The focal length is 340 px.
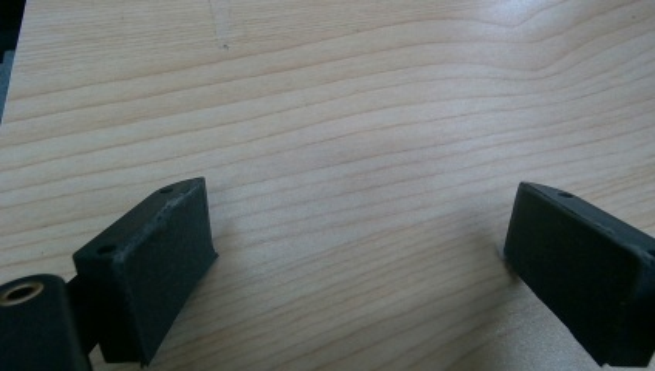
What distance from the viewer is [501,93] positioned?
12.6 centimetres

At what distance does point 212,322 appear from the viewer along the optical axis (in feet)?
0.30

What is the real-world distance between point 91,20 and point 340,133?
0.387 ft

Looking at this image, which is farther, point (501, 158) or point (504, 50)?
point (504, 50)

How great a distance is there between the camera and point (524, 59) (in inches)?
5.24

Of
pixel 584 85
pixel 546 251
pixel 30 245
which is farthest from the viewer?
pixel 584 85

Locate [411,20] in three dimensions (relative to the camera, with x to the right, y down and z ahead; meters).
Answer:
(0.036, -0.070, 0.142)

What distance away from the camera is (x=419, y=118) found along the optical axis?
4.73 inches

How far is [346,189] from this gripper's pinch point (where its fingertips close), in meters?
0.009

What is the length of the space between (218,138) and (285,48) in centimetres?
4.7

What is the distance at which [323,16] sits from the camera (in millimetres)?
142

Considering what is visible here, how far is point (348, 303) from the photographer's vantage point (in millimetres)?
93

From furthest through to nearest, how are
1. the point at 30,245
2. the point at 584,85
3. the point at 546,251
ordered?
1. the point at 584,85
2. the point at 30,245
3. the point at 546,251

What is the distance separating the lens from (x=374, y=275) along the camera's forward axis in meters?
0.10

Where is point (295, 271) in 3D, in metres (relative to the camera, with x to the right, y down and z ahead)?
(-0.009, 0.025, 0.097)

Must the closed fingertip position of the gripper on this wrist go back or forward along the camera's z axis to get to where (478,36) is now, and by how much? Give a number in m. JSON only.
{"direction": "forward", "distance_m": 0.025}

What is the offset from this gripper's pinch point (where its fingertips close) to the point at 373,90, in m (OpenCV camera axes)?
(0.007, -0.043, 0.012)

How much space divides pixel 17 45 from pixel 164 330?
0.14m

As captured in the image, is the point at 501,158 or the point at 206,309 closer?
the point at 206,309

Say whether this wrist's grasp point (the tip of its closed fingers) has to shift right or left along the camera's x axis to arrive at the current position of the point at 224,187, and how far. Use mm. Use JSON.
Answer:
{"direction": "left", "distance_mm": 43}

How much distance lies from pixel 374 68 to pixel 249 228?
77 millimetres

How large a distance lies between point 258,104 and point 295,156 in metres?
0.03

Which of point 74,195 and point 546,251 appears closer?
point 546,251

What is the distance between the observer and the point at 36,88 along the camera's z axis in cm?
12.5

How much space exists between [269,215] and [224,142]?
1.24 inches

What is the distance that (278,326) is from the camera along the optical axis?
0.09 m

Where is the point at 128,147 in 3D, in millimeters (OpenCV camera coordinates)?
(-68, -13, 114)
